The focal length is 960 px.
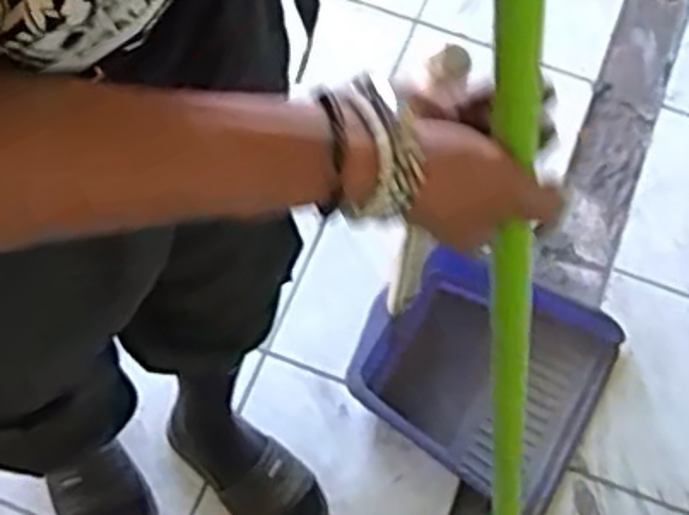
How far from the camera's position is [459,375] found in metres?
1.240

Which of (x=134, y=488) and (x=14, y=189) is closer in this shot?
(x=14, y=189)

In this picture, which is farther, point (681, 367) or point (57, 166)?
point (681, 367)

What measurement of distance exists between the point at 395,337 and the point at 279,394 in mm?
167

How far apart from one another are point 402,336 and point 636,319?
12.91 inches

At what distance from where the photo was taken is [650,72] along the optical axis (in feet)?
4.879

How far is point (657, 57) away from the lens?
1500 millimetres

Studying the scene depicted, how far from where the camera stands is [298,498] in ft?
3.920

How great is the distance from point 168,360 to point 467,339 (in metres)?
0.502

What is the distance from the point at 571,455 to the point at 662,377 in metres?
0.170

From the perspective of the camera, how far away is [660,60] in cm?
150.0

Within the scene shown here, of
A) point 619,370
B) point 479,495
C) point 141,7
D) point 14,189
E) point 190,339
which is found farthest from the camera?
point 619,370

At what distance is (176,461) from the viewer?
47.67 inches

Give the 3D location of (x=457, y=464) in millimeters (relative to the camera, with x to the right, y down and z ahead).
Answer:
(139, 255, 1183)

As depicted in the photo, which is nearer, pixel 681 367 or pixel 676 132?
pixel 681 367

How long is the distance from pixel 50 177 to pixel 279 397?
915 millimetres

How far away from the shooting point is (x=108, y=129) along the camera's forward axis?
37.6 centimetres

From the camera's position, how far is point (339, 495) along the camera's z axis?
3.952 ft

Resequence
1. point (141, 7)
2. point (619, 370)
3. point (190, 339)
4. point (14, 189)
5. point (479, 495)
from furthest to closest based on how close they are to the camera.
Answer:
point (619, 370), point (479, 495), point (190, 339), point (141, 7), point (14, 189)

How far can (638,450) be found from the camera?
1238mm

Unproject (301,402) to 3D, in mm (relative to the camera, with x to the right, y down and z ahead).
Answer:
(-55, 188, 1252)

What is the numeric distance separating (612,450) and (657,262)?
28.4 cm

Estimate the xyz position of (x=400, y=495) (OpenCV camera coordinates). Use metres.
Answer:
(0.072, 0.302, 1.222)
